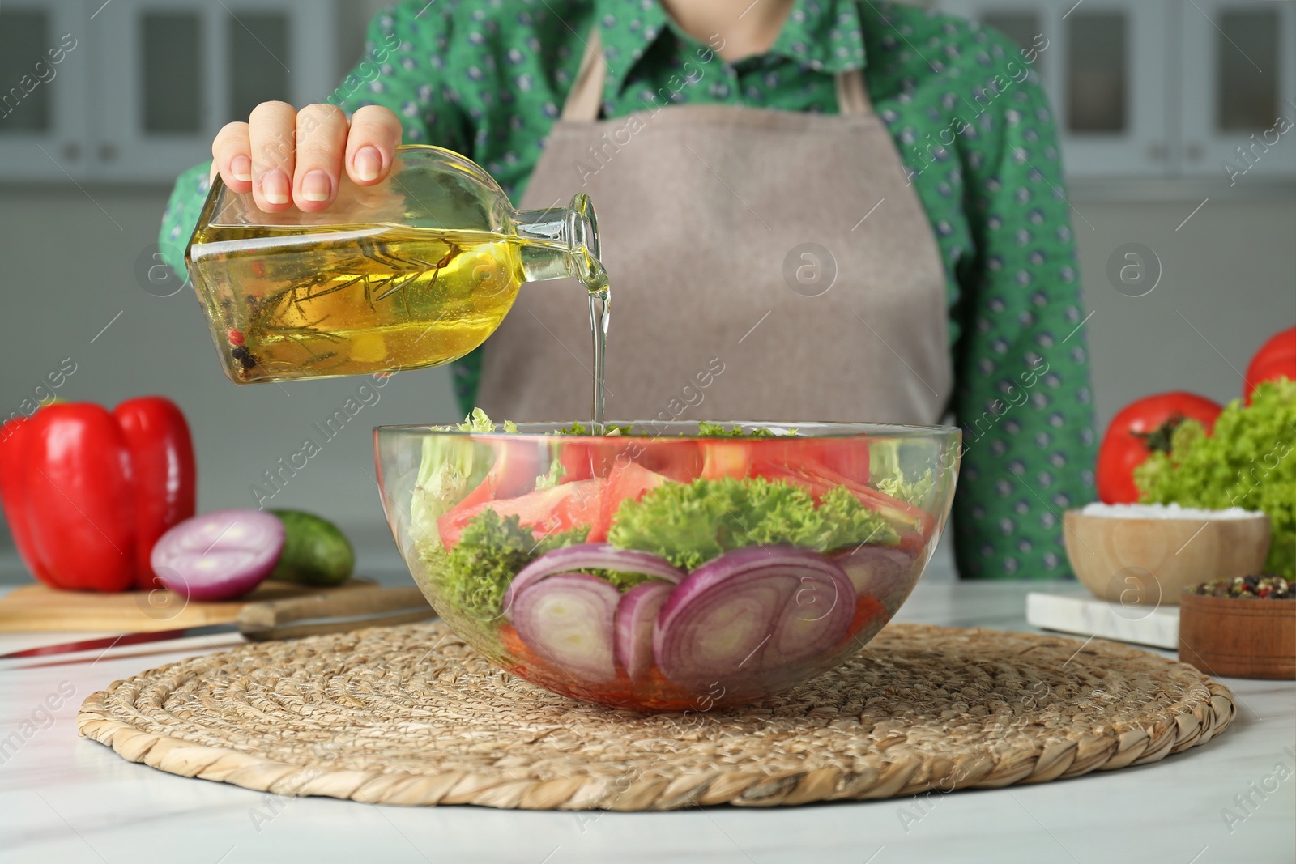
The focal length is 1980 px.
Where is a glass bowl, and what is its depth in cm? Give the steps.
Position in the image: (665, 546)
Opposite edges: (401, 552), (935, 546)
Size in the image = sqrt((935 - 401)^2 + (552 - 546)^2) = 534 px
True size: about 16.1 cm
Distance = focal length * true size / size in the image = 1980 * 16.1 / 534 = 59.7 cm
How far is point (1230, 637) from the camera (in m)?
0.744
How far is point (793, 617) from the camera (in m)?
0.601
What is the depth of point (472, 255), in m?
0.710
